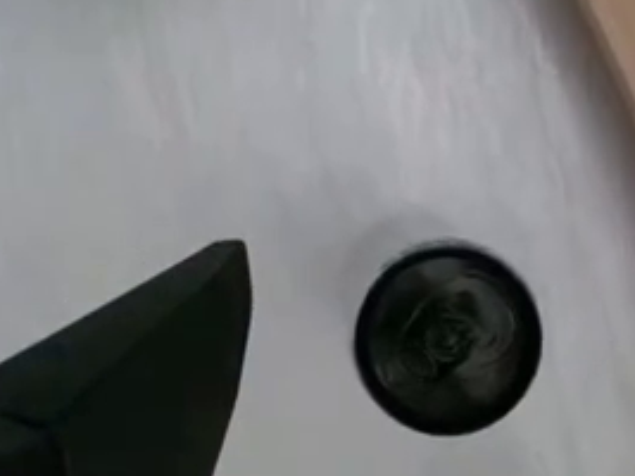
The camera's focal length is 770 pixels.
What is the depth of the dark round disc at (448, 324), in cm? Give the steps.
Physical size ≈ 5.4 cm
Edge pixels: (448, 246), (448, 434)
Size in the image = 434 - 246 = 188 px
Depth = focal length × physical size / size in the image = 770 × 5.4 / 188 = 22.1 cm
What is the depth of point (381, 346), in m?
0.221
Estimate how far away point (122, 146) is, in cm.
36.9
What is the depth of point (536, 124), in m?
0.387
